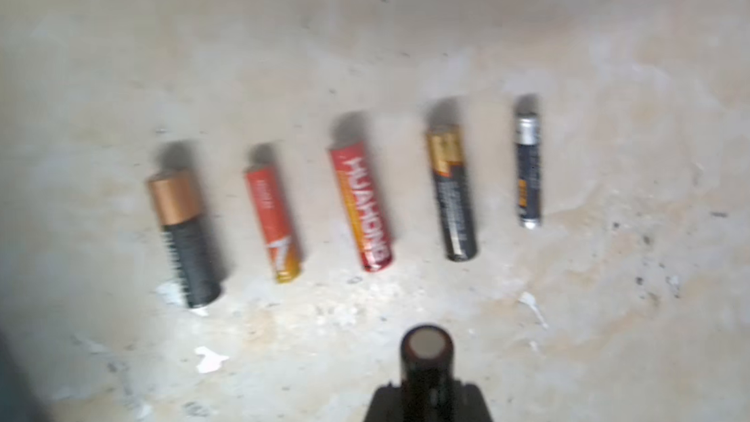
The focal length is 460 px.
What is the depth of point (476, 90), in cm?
17.6
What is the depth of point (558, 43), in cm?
17.5
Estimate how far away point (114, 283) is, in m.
0.179
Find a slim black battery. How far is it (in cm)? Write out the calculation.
Position in the image: (445, 137)
Opposite edges: (441, 125), (462, 261)
Size in pixels = √((462 - 441)² + (261 - 125)²) = 138 px
Physical size ≈ 5.0 cm
Distance = focal length × physical size / size in pixels = 460 × 5.0 / 138 = 16.7 cm
